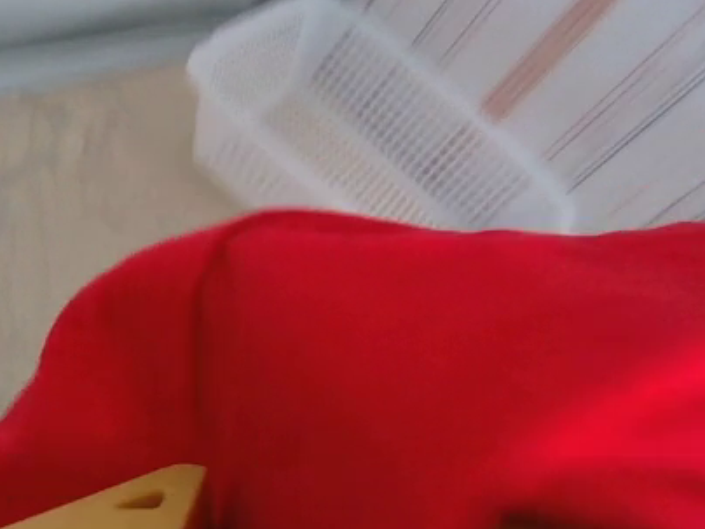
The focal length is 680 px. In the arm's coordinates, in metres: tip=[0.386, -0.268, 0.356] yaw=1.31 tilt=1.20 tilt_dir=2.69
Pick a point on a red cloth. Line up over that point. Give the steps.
Red cloth: at (426, 384)
Where the gripper would land: (285, 488)
Error right in the picture ≈ 0.004 m
Error up in the picture ≈ 0.004 m
Picture right, in the arm's axes = (cos(yaw), sin(yaw)) = (cos(1.31), sin(1.31)) = (0.258, 0.966)
Picture up, in the arm's axes = (-sin(yaw), cos(yaw)) = (-0.966, 0.258)
Move = error right × picture right + error up × picture up = 0.004 × (0.258, 0.966) + 0.004 × (-0.966, 0.258) = (-0.003, 0.005) m
Goal = tip + move = (0.386, -0.268) + (-0.003, 0.005) = (0.383, -0.263) m
Length of the move = √((-0.003)² + 0.005²) = 0.006 m
Lined up to begin with (within 0.02 m)? 0.006 < 0.02, so yes
